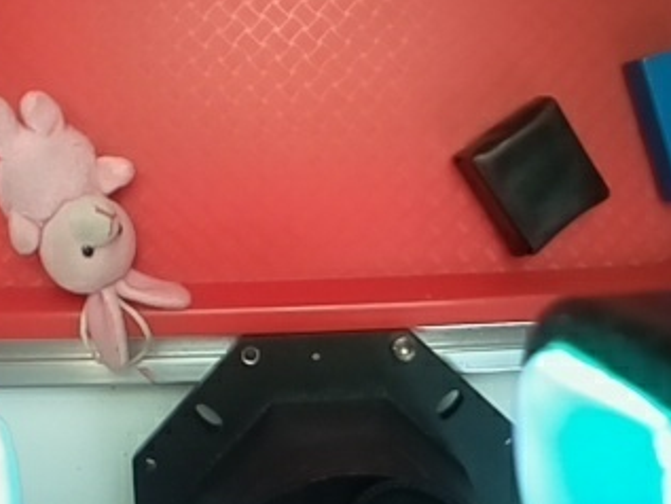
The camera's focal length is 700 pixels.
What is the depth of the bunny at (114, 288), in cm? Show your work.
Real size ≈ 5.6 cm
Opposite edges: (57, 215), (149, 333)
Apparent size = √((149 − 57)² + (333 − 215)²) = 150 px
Depth = focal length × real size / apparent size = 700 × 5.6 / 150 = 26.1 cm
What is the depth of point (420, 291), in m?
0.272
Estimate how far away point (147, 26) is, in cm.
28.6
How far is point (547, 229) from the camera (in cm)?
27.2
